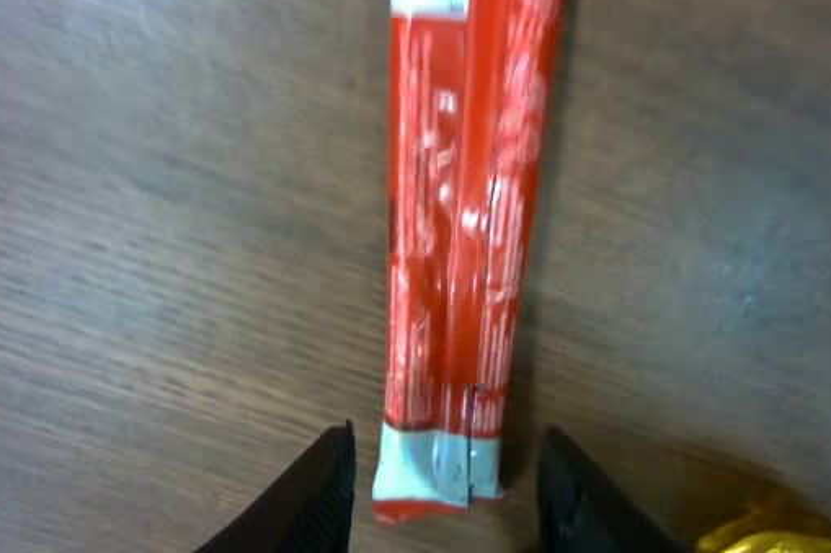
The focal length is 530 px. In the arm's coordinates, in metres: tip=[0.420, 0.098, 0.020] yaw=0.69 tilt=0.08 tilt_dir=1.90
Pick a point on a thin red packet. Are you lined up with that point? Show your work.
Thin red packet: at (477, 13)
Where the gripper would land: (443, 409)
Offset right in the picture ≈ 0.006 m
Offset up in the picture ≈ 0.073 m
Picture right, in the arm's axes = (cos(yaw), sin(yaw)) = (cos(0.69), sin(0.69)) = (0.771, 0.637)
Picture up, in the arm's axes = (-sin(yaw), cos(yaw)) = (-0.637, 0.771)
Move = offset right × picture right + offset up × picture up = 0.006 × (0.771, 0.637) + 0.073 × (-0.637, 0.771) = (-0.042, 0.060) m
New position = tip + move = (0.420, 0.098) + (-0.042, 0.060) = (0.378, 0.158) m
Length of the move = √((-0.042)² + 0.060²) = 0.073 m
Lined up (within 0.02 m)? 0.073 ≥ 0.02, so no
